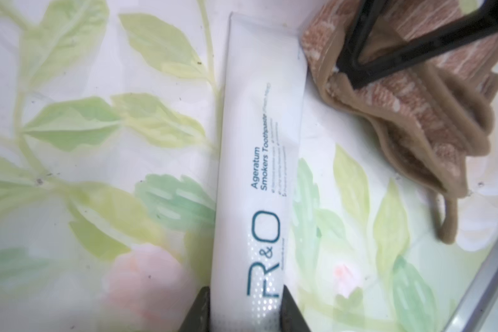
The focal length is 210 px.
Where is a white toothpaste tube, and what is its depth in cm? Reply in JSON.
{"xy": [265, 61], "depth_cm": 11.1}
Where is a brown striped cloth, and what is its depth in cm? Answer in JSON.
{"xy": [425, 108], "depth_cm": 11.0}
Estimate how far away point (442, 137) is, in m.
0.114
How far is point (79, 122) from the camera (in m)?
0.092
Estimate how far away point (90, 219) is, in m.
0.088
